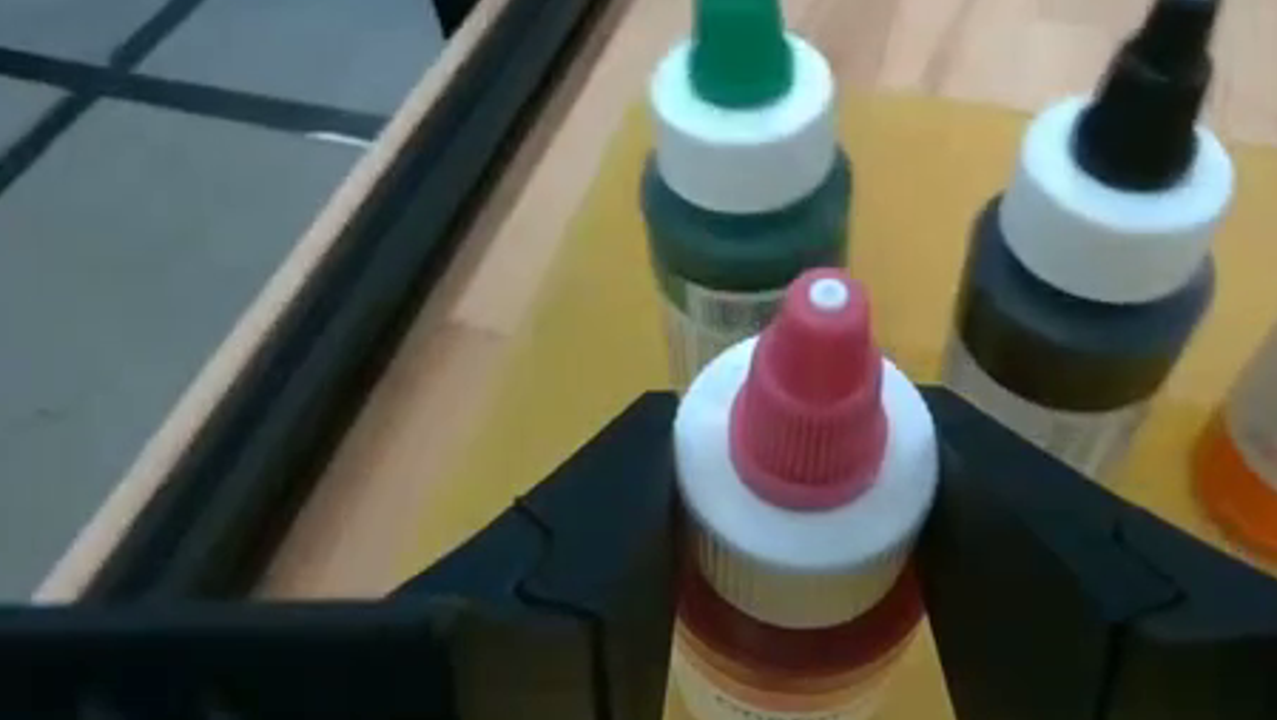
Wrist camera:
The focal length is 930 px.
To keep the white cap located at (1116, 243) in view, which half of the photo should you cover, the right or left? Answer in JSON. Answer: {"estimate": "left"}
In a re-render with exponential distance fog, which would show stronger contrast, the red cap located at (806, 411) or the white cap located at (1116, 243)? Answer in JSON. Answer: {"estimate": "the red cap"}
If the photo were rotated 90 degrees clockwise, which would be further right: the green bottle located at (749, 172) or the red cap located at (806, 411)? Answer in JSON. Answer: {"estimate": "the green bottle"}
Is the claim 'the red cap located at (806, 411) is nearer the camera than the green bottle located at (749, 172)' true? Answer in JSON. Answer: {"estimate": "yes"}
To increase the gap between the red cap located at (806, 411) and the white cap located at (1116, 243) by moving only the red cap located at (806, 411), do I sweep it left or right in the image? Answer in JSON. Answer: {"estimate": "left"}
